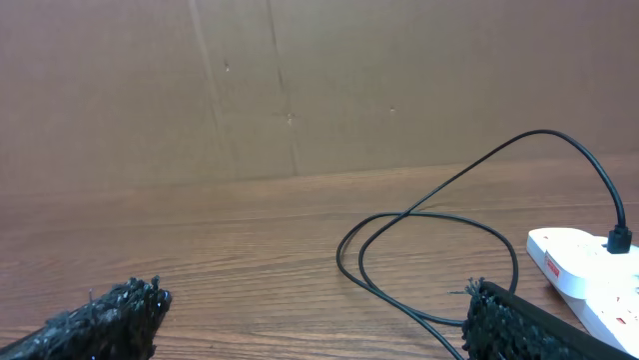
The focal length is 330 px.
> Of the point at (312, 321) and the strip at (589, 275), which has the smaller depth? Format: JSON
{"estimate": "strip at (589, 275)"}
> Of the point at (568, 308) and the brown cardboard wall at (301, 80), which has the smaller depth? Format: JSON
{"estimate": "point at (568, 308)"}
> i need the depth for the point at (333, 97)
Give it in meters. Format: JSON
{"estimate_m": 0.589}
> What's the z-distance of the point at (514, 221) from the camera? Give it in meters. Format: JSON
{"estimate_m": 0.417}
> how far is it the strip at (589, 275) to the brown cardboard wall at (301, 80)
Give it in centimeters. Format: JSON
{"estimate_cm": 48.3}
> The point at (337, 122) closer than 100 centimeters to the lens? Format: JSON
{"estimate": true}
